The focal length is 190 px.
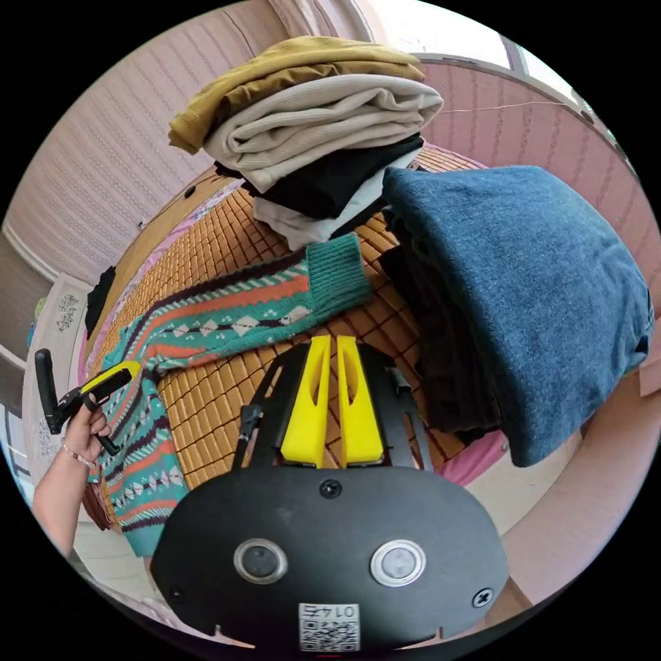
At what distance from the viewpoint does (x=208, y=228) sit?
564 millimetres

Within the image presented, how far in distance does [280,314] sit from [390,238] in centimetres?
24.2

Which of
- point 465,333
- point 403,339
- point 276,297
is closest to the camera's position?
point 465,333

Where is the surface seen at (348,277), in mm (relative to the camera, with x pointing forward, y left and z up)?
(307, -31, 100)

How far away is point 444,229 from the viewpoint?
11.7 centimetres

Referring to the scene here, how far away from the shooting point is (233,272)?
403 millimetres

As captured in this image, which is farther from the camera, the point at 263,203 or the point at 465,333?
the point at 263,203

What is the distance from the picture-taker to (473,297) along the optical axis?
0.354ft

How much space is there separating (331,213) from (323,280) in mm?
119

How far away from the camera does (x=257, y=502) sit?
0.039m

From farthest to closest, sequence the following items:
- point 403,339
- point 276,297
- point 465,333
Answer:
point 276,297, point 403,339, point 465,333

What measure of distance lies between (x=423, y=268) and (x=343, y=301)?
142 millimetres

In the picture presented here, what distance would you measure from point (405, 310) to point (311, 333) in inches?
5.79

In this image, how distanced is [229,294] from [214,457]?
328 mm

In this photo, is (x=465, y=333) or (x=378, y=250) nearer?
(x=465, y=333)

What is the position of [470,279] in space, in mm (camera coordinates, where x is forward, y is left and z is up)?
(109, -98, 40)

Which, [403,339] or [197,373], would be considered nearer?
[403,339]

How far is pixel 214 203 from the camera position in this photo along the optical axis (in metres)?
0.659

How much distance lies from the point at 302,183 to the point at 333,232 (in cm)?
11.8

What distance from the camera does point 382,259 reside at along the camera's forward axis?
28.1 cm

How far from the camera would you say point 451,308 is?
0.154 m

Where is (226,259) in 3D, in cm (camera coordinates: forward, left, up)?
(44.8, 27.6, 21.0)

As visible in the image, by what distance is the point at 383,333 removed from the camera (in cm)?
27.0
